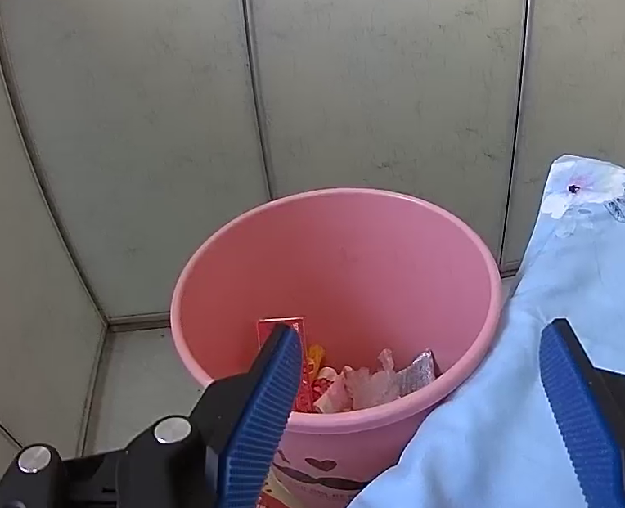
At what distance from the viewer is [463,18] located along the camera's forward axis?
61.6 centimetres

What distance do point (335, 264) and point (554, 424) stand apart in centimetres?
24.9

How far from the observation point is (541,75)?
2.207 ft

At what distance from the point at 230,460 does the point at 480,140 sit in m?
0.746

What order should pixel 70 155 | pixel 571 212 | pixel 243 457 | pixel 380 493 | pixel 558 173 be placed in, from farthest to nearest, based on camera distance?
pixel 70 155 → pixel 558 173 → pixel 571 212 → pixel 380 493 → pixel 243 457

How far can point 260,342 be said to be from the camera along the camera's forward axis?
0.422 m

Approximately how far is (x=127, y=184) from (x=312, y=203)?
44.5 cm

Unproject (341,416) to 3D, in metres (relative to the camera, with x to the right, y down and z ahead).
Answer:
(0.012, 0.084, 0.253)

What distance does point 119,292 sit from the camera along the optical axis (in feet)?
2.911

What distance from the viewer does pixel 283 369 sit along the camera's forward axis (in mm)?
112

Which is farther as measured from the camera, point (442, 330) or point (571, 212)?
point (442, 330)

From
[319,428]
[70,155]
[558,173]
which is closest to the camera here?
[319,428]

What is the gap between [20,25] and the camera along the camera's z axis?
22.62 inches

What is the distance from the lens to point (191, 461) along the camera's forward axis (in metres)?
0.081

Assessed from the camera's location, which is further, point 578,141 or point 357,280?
point 578,141

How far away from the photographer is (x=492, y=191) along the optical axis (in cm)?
80.5

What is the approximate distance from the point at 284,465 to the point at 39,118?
24.22 inches

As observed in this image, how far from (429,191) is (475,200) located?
8.8cm

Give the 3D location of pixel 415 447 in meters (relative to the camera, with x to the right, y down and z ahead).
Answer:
(0.049, 0.100, 0.242)

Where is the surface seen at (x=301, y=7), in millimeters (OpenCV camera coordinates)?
(-26, -315, 601)

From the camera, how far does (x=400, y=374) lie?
47.6 cm

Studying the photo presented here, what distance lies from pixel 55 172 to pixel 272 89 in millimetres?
374

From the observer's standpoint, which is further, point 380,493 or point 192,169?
point 192,169
